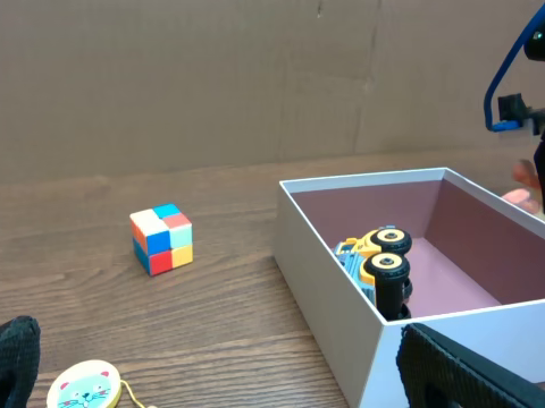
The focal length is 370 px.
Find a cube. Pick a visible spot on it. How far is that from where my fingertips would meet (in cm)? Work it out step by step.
Where the fingertips would meet: pixel (217, 335), depth ≈ 9.5 cm
Cube: pixel (160, 224), depth ≈ 37.1 cm
Forward = object depth - fingertip depth = 37.1 - 9.5 = 27.6 cm
Right of the fingertips ≈ -6.0 cm
Down from the fingertips ≈ -1.4 cm
Total distance = sqrt(forward^2 + right^2 + down^2) = sqrt(27.6^2 + (-6.0)^2 + (-1.4)^2) = 28.3 cm
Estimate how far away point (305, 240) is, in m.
0.309
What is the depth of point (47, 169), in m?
0.576
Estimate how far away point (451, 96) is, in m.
0.652
